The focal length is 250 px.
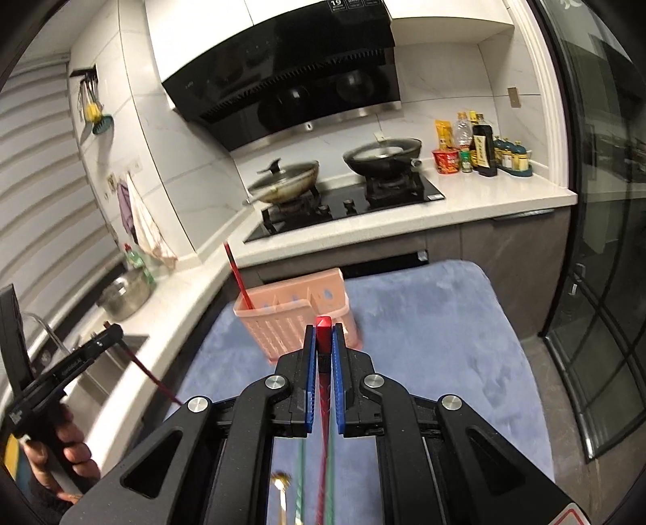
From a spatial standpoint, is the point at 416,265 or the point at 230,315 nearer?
the point at 230,315

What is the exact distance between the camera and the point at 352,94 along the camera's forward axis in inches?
34.58

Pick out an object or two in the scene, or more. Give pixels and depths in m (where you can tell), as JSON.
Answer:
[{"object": "basket", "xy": [283, 323], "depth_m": 0.395}, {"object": "glass door", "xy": [606, 283]}, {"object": "bright red chopstick", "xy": [324, 388]}]

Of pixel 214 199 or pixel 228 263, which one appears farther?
pixel 214 199

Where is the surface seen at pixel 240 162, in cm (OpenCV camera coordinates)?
(-46.3, -60.1, 123.0)

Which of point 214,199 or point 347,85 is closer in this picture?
point 347,85

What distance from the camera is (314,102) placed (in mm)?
917

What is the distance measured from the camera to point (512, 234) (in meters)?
0.667

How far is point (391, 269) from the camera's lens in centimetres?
81.3

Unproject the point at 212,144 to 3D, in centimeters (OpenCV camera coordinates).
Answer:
(-55.8, -63.0, 103.5)

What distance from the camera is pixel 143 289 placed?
778 mm

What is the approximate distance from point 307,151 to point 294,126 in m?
0.167

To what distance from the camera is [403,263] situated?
79.4cm

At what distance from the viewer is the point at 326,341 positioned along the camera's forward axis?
104 mm

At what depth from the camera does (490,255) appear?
72.3 cm

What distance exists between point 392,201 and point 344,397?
84.4 cm

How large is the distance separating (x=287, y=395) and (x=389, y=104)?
1200mm

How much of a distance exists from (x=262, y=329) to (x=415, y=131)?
1142mm
